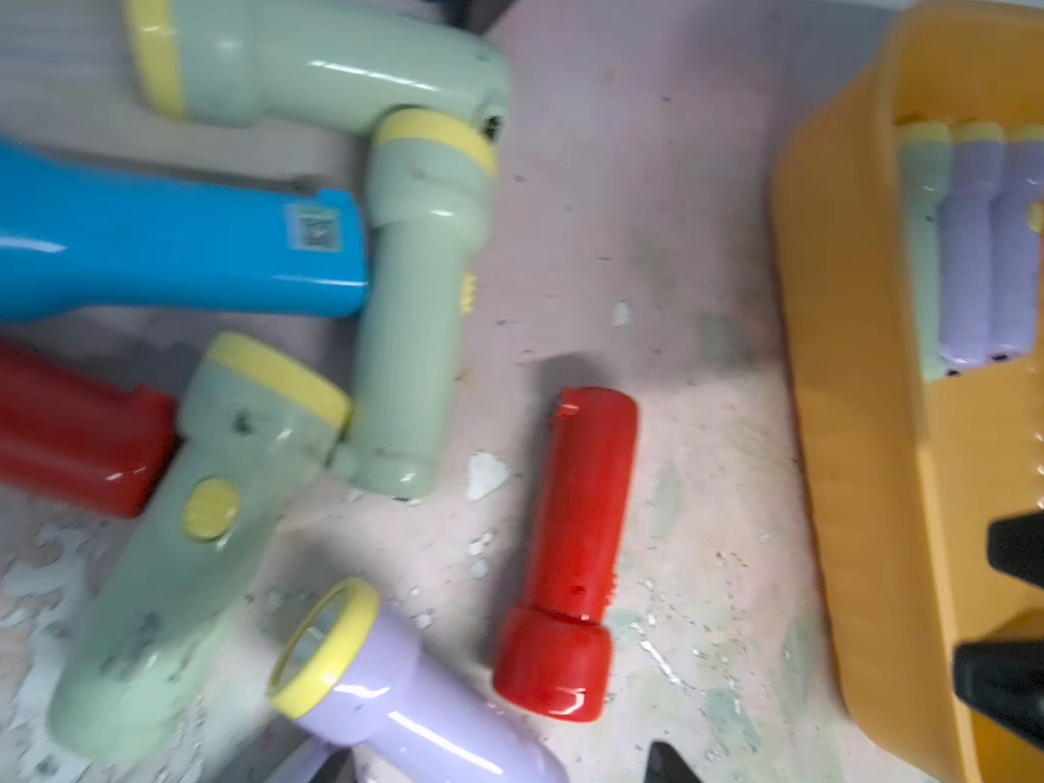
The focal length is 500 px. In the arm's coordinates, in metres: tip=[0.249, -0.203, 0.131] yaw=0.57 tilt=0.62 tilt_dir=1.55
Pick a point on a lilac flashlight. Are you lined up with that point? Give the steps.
Lilac flashlight: pixel (413, 715)
Going straight down, the gripper lands at: (410, 631)
Error right in the image: about 0.001 m
Error up in the image: about -0.027 m
Image right, in the arm's axes = (cos(yaw), sin(yaw)) = (cos(0.57), sin(0.57)) = (0.842, 0.540)
Image up, in the arm's axes = (-sin(yaw), cos(yaw)) = (-0.540, 0.842)
Move = error right * image right + error up * image up = 0.001 * (0.842, 0.540) + (-0.027) * (-0.540, 0.842) = (0.015, -0.022) m
Target = tip + move = (0.249, -0.203) + (0.015, -0.022) = (0.264, -0.225) m
Distance to move = sqrt(0.015^2 + (-0.022)^2) = 0.027 m
Lined up (within 0.02 m)? 0.027 >= 0.02, so no
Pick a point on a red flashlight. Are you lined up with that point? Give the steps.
Red flashlight: pixel (563, 552)
Going straight down, the gripper lands at: (410, 631)
Error right in the image: about 0.058 m
Error up in the image: about 0.021 m
Image right, in the arm's axes = (cos(yaw), sin(yaw)) = (cos(0.57), sin(0.57)) = (0.842, 0.540)
Image up, in the arm's axes = (-sin(yaw), cos(yaw)) = (-0.540, 0.842)
Move = error right * image right + error up * image up = 0.058 * (0.842, 0.540) + 0.021 * (-0.540, 0.842) = (0.037, 0.049) m
Target = tip + move = (0.249, -0.203) + (0.037, 0.049) = (0.286, -0.154) m
Distance to move = sqrt(0.037^2 + 0.049^2) = 0.061 m
Lined up (within 0.02 m)? 0.061 >= 0.02, so no
